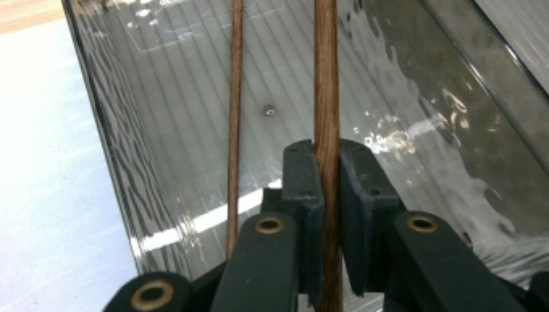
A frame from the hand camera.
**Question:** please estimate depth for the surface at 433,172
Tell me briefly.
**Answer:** Roughly 8.1in from the viewpoint.

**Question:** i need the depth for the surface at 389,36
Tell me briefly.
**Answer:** About 7.7in.

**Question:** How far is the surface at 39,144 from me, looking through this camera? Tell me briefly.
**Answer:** That's 8.3in.

